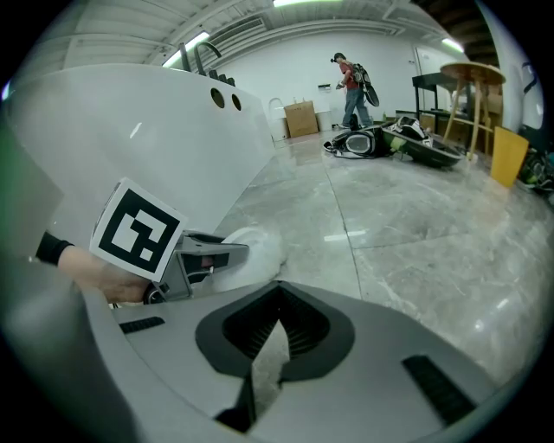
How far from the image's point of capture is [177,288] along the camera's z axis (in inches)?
4.35

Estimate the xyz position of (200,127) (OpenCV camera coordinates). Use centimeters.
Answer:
(-27.1, -31.7, 36.5)

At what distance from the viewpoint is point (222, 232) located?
1.287ft

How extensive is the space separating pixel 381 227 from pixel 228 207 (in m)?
0.496

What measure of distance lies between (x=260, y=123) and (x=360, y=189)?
37.47 inches

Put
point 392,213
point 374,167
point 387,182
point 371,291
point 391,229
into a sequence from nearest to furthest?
1. point 371,291
2. point 391,229
3. point 392,213
4. point 387,182
5. point 374,167

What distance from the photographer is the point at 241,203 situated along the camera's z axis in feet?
1.682

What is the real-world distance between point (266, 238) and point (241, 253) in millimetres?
57

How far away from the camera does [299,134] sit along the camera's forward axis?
233.5cm

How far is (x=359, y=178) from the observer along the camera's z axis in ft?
1.410

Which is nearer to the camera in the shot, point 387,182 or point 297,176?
point 387,182

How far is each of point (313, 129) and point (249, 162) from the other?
7.396ft

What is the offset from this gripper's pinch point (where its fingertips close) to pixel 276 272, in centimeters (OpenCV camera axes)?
(0.5, 4.3, 11.3)

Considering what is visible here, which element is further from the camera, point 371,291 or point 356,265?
point 356,265

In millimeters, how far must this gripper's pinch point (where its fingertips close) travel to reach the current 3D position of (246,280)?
102

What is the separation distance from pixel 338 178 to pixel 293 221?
0.283 m

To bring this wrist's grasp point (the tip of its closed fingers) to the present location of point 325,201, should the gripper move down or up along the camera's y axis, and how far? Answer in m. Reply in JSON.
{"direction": "up", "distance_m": 0.104}

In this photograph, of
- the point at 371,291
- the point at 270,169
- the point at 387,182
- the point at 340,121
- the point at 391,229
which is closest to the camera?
the point at 371,291

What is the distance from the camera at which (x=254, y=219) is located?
403mm

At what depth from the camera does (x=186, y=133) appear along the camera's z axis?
315 mm

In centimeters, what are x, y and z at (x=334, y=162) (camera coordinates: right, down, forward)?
(29.9, -29.6, 62.9)

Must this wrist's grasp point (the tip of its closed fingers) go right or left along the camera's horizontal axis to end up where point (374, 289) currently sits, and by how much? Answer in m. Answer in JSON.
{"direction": "right", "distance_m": 0.156}

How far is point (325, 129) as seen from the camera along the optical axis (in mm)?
2308

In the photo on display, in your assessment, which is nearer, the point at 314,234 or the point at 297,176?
the point at 314,234

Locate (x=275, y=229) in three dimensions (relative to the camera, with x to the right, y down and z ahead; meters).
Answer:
(-0.005, 0.030, 0.336)

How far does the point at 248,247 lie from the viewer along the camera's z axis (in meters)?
0.207

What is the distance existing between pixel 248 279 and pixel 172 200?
0.913 ft
